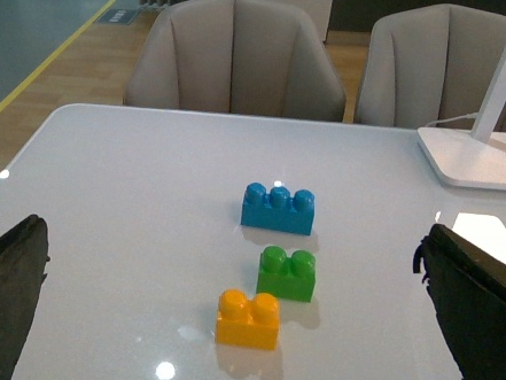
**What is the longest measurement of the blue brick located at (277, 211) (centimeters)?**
9.2 centimeters, roughly.

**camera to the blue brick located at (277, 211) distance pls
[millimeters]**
Somewhere near 606 millimeters.

